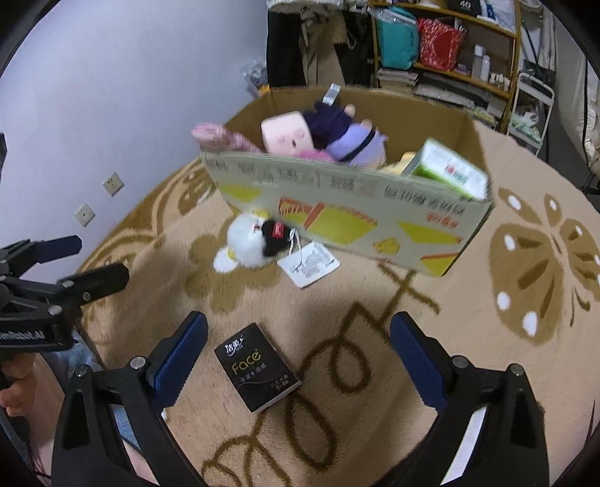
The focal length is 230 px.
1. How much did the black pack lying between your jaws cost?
Can't tell from the photo.
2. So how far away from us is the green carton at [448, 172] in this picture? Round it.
0.11 m
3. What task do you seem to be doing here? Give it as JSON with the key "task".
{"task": "picking up items from the blanket, probably to put them in the box"}
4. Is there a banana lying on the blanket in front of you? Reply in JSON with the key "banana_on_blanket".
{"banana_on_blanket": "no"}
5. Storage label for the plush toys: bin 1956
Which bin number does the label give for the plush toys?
The label gives bin 1956 for the plush toys.
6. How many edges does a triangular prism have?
Nine edges
